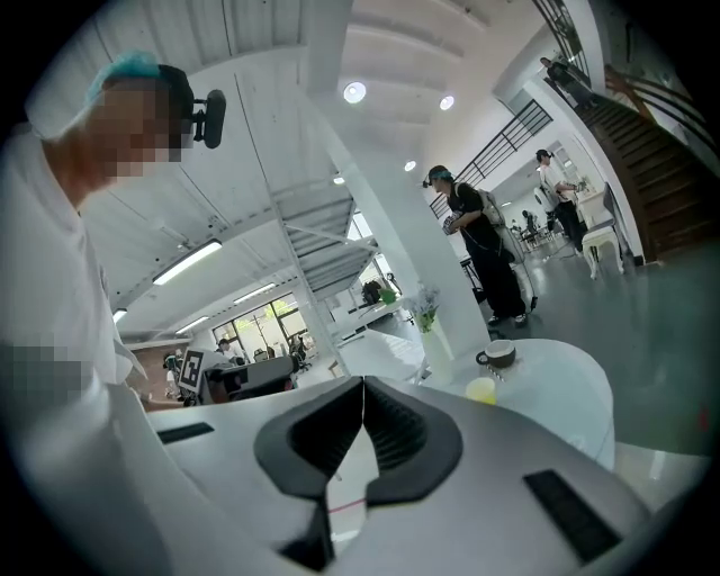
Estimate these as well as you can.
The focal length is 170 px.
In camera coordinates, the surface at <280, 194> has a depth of 0.87 meters.
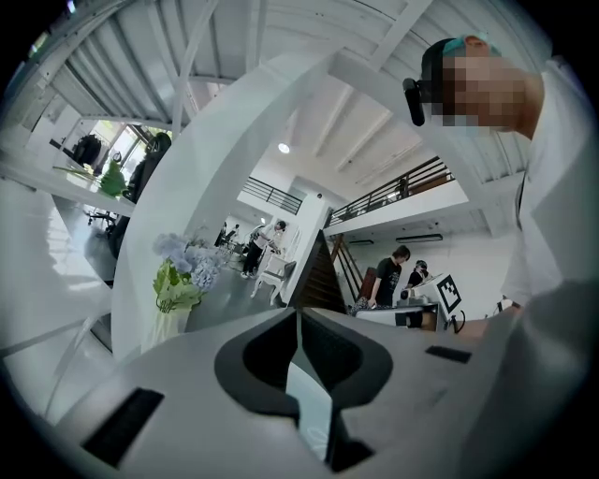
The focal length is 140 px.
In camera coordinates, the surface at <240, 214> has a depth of 5.30 meters.
